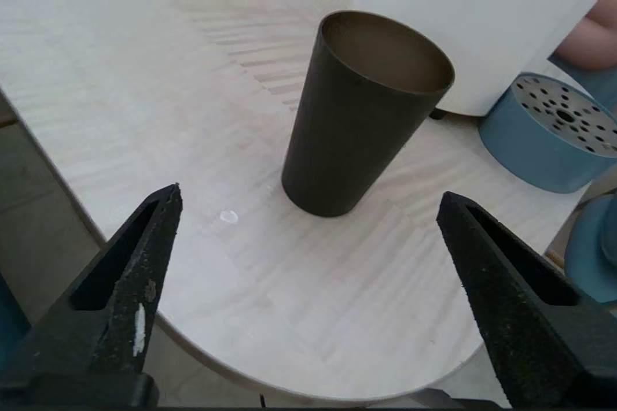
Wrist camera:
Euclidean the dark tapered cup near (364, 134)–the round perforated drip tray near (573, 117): 29.0 cm
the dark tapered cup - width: 7.0 cm
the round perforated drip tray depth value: 37.0 cm
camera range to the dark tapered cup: 21.6 cm
